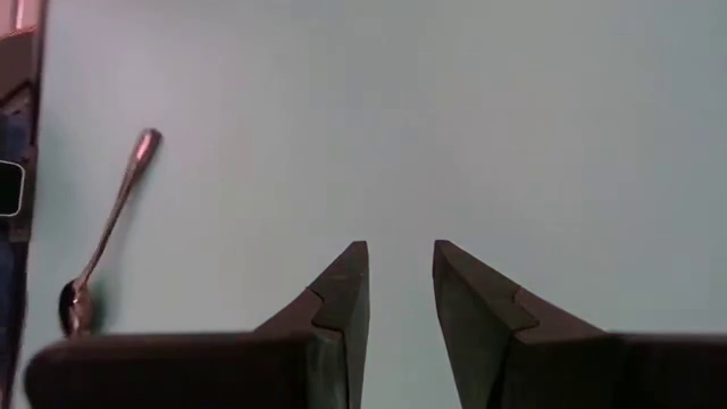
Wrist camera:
* **closest to lens, the silver spoon at (108,232) or point (244,383):** point (244,383)
* **depth of point (482,270) (meters):** 0.085
* **lens-to-point (244,140) distance (meters):** 0.247
